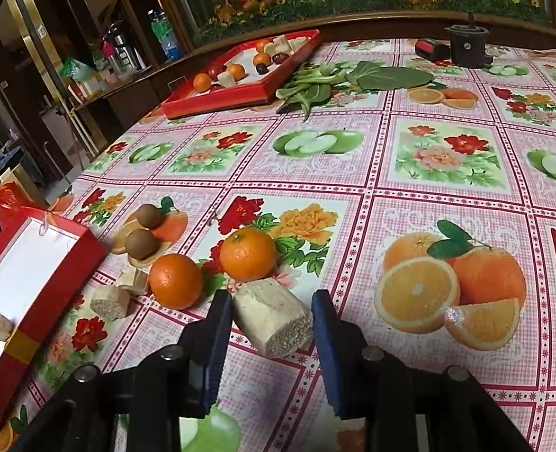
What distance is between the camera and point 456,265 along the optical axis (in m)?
0.142

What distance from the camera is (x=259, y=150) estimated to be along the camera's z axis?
280mm

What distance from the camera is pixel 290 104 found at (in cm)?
34.8

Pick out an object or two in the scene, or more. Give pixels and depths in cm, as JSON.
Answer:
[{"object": "beige chunk", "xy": [273, 315], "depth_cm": 10.7}]

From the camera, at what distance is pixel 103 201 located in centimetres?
31.8

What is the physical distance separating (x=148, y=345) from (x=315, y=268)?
11.5 centimetres

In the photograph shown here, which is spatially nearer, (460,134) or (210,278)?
(210,278)

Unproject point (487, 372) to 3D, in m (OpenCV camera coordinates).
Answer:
(0.099, 0.068, 0.098)

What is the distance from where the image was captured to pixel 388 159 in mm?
218

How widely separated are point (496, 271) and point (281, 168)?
185 millimetres

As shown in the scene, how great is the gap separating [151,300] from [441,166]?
23.7cm

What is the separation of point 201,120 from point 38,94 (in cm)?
544.3

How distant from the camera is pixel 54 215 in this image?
25.7 cm

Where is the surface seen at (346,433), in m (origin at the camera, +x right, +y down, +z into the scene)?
(0.031, 0.091, 0.102)

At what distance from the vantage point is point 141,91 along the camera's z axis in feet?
4.358

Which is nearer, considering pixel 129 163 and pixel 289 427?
pixel 289 427

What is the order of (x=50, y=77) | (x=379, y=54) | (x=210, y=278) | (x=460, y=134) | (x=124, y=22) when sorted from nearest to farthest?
(x=210, y=278)
(x=460, y=134)
(x=379, y=54)
(x=124, y=22)
(x=50, y=77)

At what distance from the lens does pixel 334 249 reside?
175 mm
